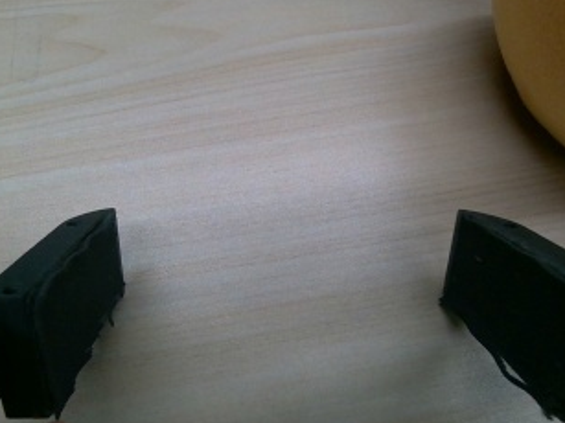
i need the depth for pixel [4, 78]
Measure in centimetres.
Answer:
13 cm
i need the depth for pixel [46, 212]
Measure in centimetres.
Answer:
11 cm
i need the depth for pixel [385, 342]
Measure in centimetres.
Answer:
10 cm
